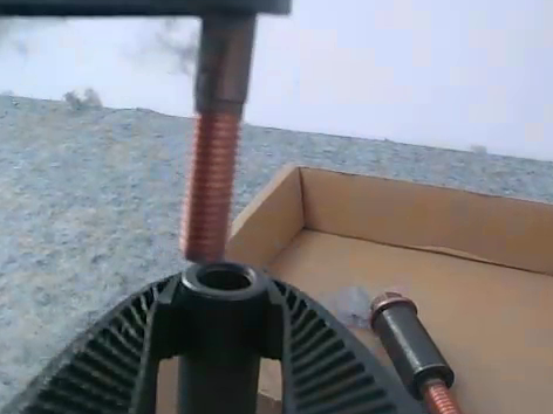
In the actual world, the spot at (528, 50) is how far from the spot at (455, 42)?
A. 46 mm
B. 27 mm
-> A
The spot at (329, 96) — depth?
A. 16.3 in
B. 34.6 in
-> A
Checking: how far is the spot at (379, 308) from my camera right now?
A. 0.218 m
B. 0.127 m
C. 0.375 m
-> A
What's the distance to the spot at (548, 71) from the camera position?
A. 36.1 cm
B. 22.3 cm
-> A
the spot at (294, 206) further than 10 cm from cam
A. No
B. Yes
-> B
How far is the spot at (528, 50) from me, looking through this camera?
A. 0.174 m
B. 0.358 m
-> B
